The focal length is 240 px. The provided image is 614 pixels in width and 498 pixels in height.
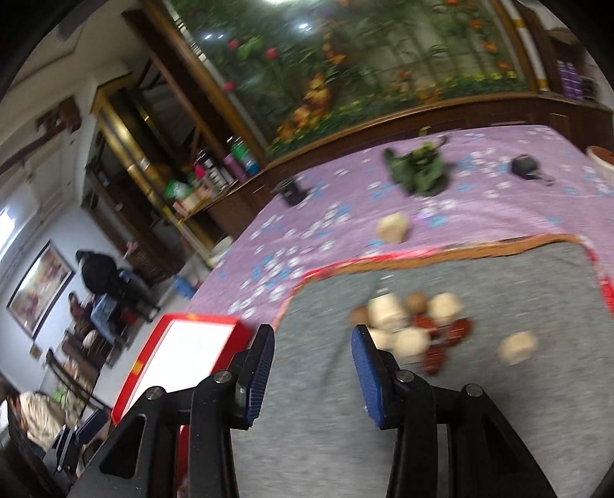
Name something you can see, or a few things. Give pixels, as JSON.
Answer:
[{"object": "gray mat", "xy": [499, 402]}]

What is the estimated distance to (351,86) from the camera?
1.001 metres

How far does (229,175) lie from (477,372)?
6.486 ft

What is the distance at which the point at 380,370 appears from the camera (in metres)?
0.079

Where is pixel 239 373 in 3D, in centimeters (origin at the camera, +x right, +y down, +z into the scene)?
(-2.6, 3.7, 7.9)

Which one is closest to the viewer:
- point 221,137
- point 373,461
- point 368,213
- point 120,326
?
point 373,461

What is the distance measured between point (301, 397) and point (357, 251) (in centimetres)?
21.0

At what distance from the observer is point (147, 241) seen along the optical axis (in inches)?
126.33

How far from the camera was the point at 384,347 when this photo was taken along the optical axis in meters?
0.189

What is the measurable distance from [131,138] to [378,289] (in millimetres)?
2485

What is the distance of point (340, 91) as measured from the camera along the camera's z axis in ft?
3.413

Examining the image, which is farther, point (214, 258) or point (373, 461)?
point (214, 258)

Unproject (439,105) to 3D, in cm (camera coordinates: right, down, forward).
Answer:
(66.6, -86.1, 84.5)

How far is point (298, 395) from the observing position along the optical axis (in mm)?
211

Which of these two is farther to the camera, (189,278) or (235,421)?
(189,278)

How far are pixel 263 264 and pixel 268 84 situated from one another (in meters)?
1.330

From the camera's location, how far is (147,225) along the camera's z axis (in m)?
3.231

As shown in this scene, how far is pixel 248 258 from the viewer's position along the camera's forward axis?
19.90 inches
